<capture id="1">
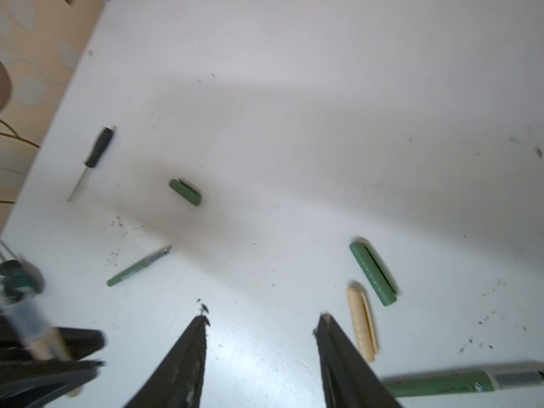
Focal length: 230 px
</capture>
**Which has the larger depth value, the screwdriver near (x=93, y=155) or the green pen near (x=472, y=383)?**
the screwdriver

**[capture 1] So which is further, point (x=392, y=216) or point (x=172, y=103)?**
point (x=172, y=103)

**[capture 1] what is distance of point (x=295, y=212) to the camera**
10.5 inches

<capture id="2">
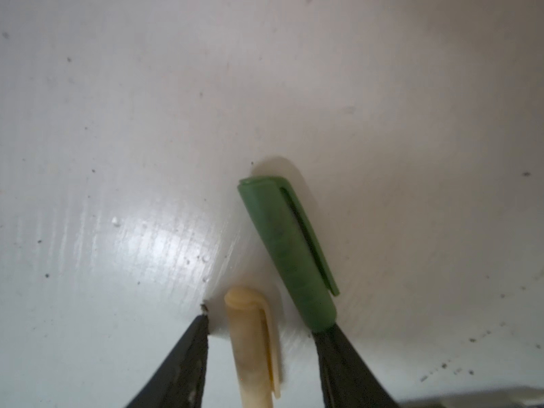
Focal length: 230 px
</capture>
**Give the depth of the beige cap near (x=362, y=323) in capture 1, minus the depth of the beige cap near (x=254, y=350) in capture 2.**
4.9 inches

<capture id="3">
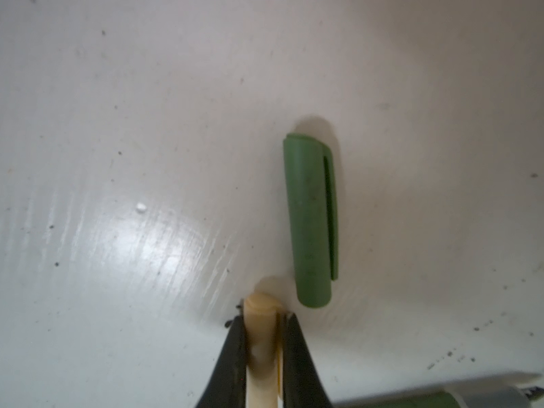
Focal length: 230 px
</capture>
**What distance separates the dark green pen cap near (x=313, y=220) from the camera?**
3.1 inches

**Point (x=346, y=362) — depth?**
4.3 inches

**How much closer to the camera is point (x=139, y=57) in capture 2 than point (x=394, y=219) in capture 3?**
0.9 inches

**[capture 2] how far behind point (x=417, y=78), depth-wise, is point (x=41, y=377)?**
1.2 inches

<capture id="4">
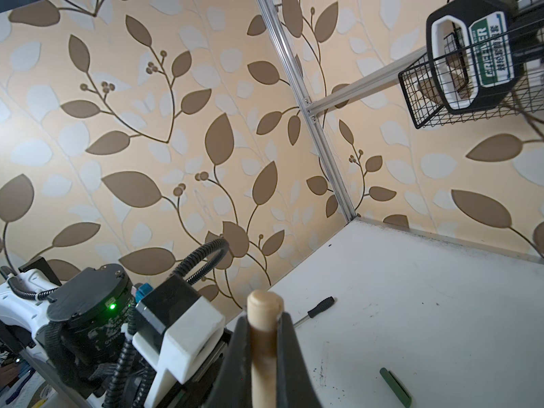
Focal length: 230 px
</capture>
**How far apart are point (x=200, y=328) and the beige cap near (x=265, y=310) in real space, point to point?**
2.7 inches

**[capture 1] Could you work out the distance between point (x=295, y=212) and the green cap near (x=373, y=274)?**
3.8 inches

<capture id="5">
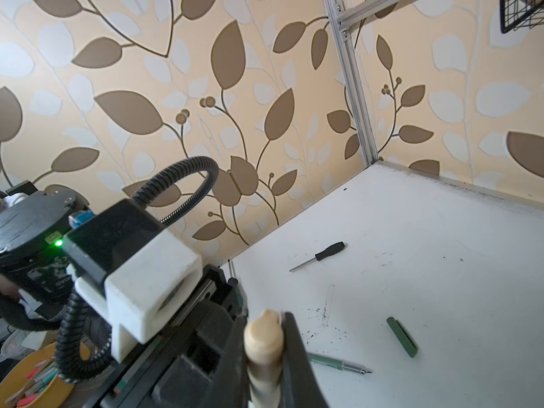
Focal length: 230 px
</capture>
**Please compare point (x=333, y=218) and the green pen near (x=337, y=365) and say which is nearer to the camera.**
the green pen near (x=337, y=365)

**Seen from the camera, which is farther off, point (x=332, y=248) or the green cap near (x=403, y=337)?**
point (x=332, y=248)

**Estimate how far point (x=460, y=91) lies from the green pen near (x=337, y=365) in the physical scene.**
22.0 inches

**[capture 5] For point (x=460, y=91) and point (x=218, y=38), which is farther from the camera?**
point (x=218, y=38)

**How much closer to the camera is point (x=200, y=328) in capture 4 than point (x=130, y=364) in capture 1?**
6.5 inches

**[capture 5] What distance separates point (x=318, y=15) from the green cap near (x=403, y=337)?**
29.8 inches

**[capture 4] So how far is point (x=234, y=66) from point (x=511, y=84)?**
26.3 inches

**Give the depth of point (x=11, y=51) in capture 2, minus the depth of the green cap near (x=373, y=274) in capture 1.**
-6.0 inches

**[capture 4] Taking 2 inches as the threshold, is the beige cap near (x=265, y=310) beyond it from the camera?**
yes

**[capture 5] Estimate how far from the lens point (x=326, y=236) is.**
24.5 inches

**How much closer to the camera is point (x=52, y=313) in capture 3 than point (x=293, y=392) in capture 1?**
5.6 inches

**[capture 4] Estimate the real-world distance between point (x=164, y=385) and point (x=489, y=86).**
16.9 inches

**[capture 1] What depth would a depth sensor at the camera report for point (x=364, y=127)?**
10.3 inches

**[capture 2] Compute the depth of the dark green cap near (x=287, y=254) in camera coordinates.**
3.1 inches

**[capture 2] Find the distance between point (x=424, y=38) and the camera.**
2.8 inches

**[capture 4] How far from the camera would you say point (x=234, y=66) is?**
28.5 inches

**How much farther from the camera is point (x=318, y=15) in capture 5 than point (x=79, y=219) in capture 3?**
22.3 inches

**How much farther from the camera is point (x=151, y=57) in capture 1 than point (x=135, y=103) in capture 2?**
13.4 inches

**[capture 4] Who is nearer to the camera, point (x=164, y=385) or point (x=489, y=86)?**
point (x=164, y=385)

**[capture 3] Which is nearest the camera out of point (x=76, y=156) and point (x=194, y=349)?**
point (x=76, y=156)

